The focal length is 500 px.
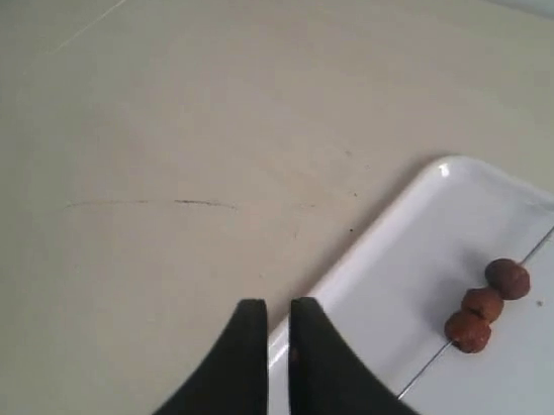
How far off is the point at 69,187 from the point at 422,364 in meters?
0.369

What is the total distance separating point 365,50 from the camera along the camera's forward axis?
505 mm

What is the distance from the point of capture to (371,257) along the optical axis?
0.373 m

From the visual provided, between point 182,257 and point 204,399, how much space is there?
1.150ft

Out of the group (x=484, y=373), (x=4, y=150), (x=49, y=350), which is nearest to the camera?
(x=484, y=373)

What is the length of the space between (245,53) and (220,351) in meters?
0.503

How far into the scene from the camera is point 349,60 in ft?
1.650

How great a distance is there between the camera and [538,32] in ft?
1.510

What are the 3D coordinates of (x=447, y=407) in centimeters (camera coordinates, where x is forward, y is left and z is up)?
(30.8, -10.3, -12.1)

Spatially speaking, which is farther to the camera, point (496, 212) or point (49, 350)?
point (49, 350)

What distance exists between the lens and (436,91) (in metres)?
0.452

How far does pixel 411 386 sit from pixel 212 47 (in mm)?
421

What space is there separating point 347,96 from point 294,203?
12.8 centimetres

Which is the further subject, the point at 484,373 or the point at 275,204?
the point at 275,204

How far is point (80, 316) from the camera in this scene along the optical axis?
0.412 metres

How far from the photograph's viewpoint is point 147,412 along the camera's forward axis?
0.072 m

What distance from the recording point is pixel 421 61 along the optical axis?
47.8 cm

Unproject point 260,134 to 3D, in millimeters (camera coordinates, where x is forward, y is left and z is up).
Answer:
(476, 16, 70)

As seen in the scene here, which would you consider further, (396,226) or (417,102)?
(417,102)

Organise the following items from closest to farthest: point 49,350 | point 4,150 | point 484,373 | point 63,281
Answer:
point 484,373, point 49,350, point 63,281, point 4,150

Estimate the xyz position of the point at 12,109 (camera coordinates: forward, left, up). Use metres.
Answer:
(0.602, 0.319, 0.118)

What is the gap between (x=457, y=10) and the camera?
504 millimetres

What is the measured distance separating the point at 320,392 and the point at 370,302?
28.0cm
